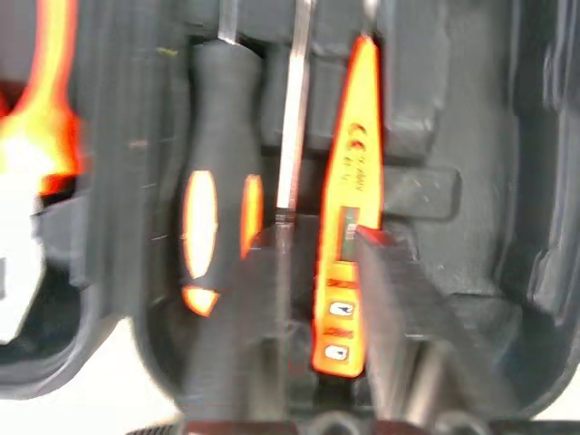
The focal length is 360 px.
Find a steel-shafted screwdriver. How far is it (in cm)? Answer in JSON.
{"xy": [222, 194], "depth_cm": 10.5}
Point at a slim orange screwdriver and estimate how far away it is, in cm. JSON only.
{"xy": [353, 189], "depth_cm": 10.8}
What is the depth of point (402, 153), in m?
0.115
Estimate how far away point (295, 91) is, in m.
0.112
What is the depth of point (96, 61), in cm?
9.8
